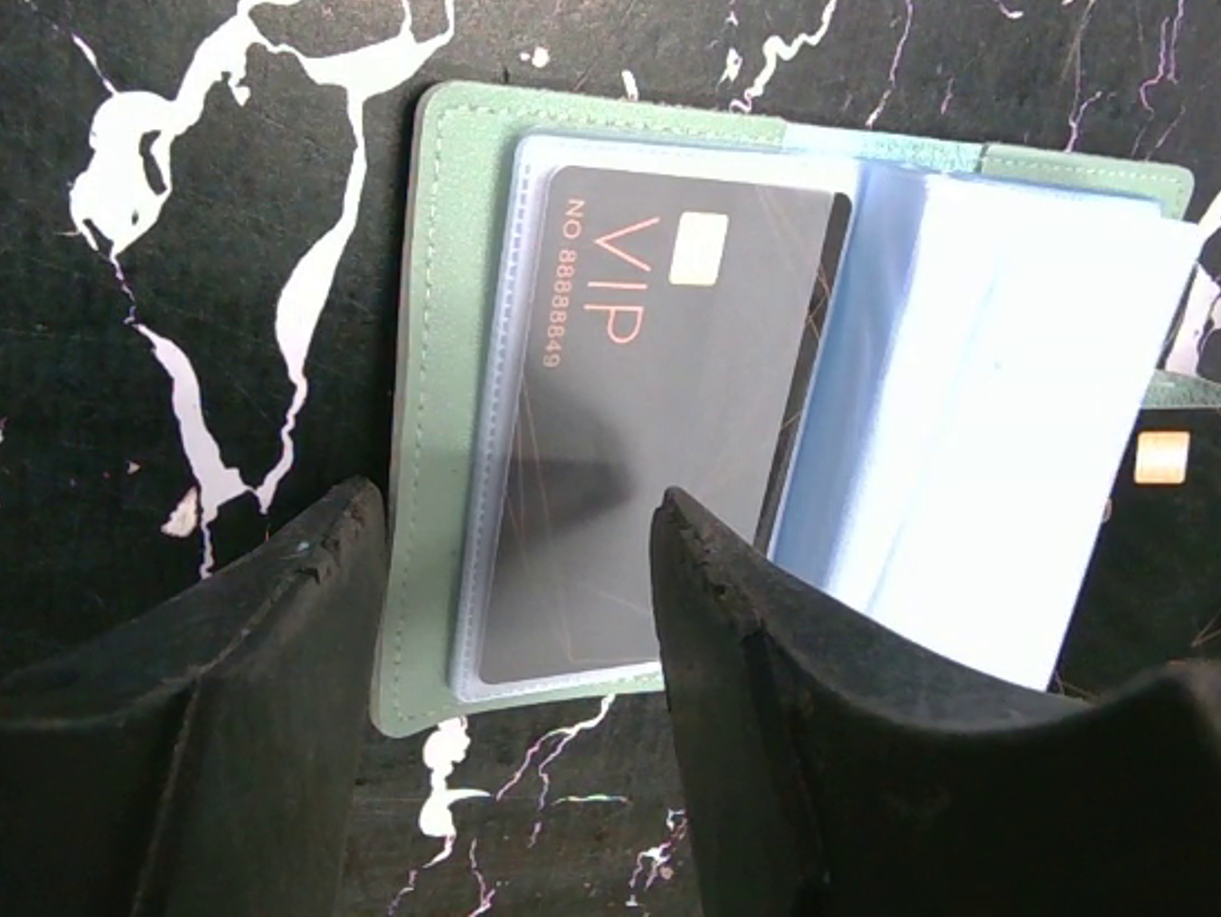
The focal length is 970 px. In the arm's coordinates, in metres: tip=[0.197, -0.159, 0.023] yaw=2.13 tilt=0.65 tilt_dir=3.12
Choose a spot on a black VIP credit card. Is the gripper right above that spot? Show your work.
Black VIP credit card: at (687, 262)
Spot straight below the gripper: (507, 499)
Gap right in the picture ~ 0.028 m
Gap up in the picture ~ 0.035 m
Picture right, in the arm's axes = (cos(yaw), sin(yaw)) = (cos(2.13), sin(2.13)) = (-0.531, 0.848)
Picture up, in the arm's axes = (-sin(yaw), cos(yaw)) = (-0.848, -0.531)
Move = gap right * picture right + gap up * picture up = 0.028 * (-0.531, 0.848) + 0.035 * (-0.848, -0.531) = (-0.045, 0.005) m
New position = tip + move = (0.197, -0.159) + (-0.045, 0.005) = (0.152, -0.154) m
Length of the move = sqrt((-0.045)**2 + 0.005**2) = 0.045 m
Lined up (within 0.02 m)? 0.045 >= 0.02, so no
